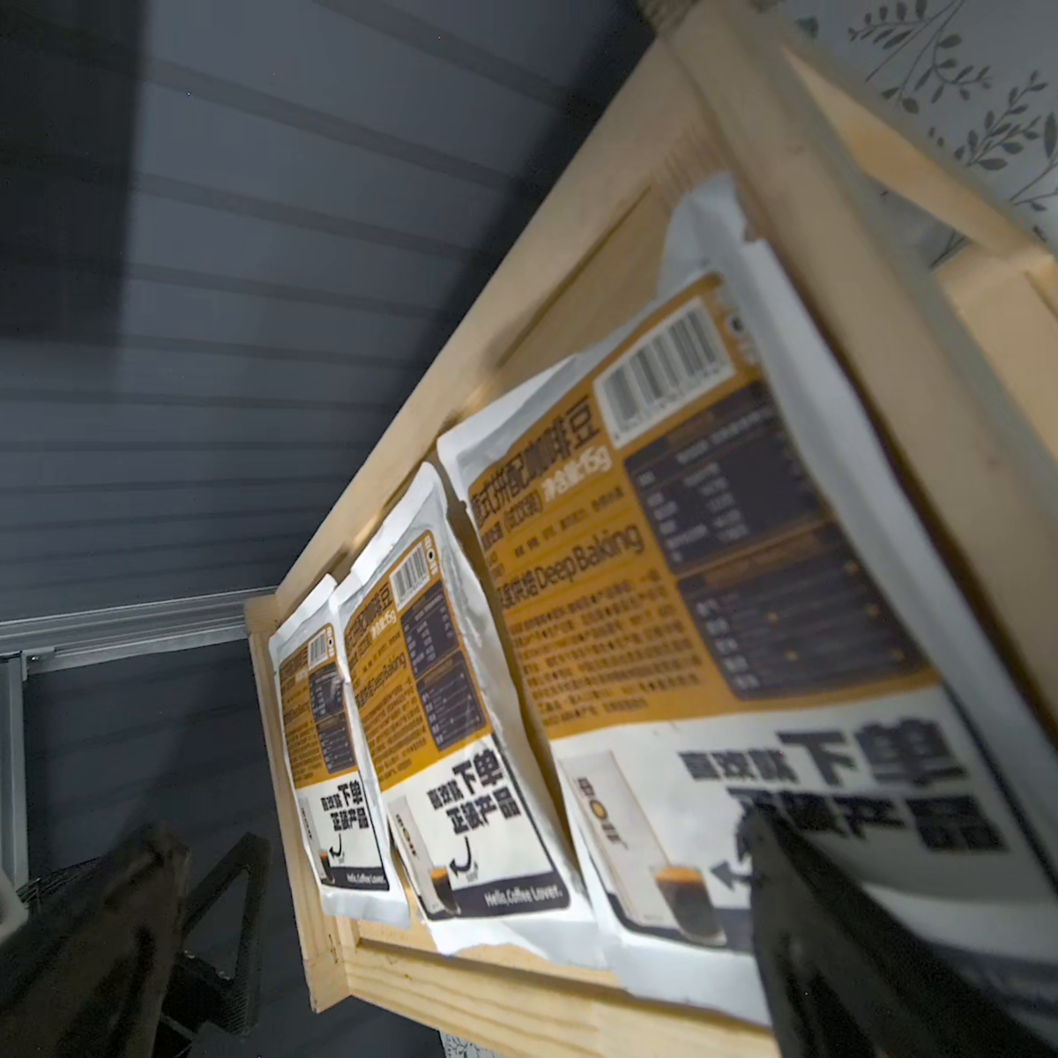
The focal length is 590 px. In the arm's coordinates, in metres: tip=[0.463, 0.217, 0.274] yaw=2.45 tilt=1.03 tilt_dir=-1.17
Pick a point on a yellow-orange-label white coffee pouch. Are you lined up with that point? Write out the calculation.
Yellow-orange-label white coffee pouch: pixel (751, 648)
Spot straight below the gripper: (638, 788)
Offset right in the image ≈ 0.023 m
Offset up in the image ≈ 0.032 m
Image right, in the arm's axes = (cos(yaw), sin(yaw)) = (cos(2.45), sin(2.45)) = (-0.770, 0.638)
Image up, in the arm's axes = (-sin(yaw), cos(yaw)) = (-0.638, -0.770)
Move = offset right · image right + offset up · image up = 0.023 · (-0.770, 0.638) + 0.032 · (-0.638, -0.770) = (-0.038, -0.010) m
New position = tip + move = (0.463, 0.217) + (-0.038, -0.010) = (0.425, 0.207) m
Distance to move = √((-0.038)² + (-0.010)²) = 0.039 m
Lined up (within 0.02 m)? 0.039 ≥ 0.02, so no
